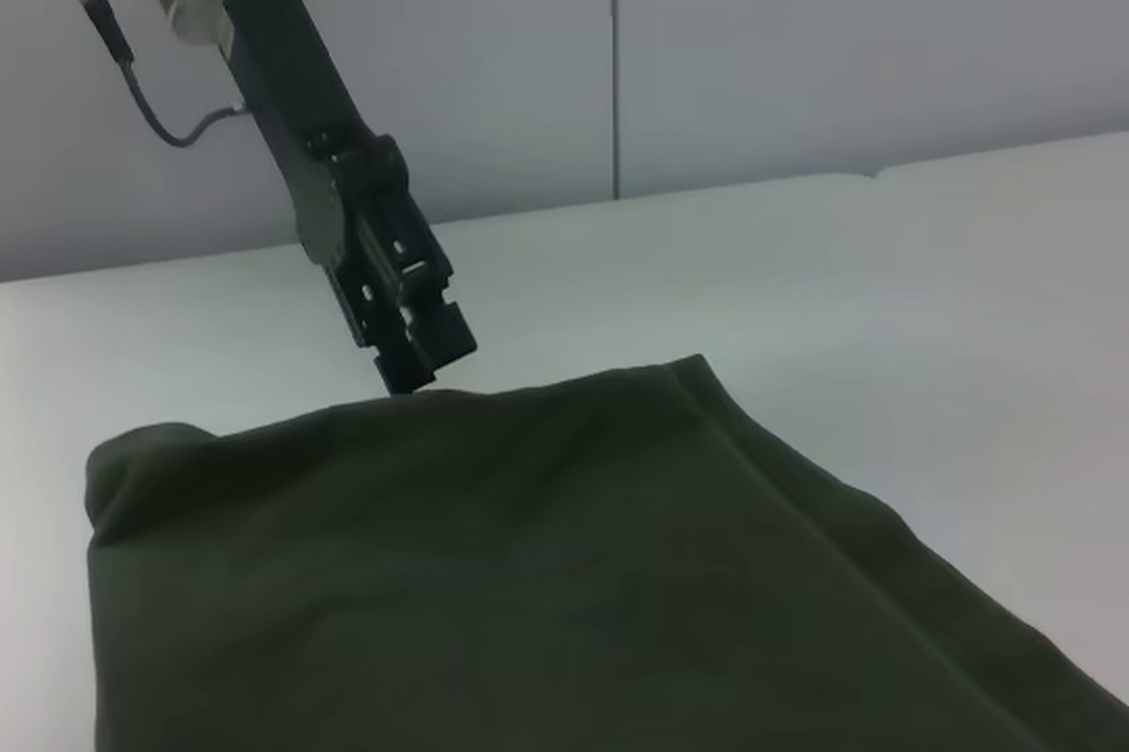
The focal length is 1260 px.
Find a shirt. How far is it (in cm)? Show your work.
Pixel: (523, 642)
Edge pixels: (90, 603), (996, 603)
Apparent span = 996 - 90 = 906 px
True span ≈ 28.2 cm
Distance from the camera = focal length * true span / apparent span = 1260 * 28.2 / 906 = 39.2 cm
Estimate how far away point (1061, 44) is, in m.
0.852
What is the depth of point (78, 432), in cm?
53.8
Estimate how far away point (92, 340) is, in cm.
63.3
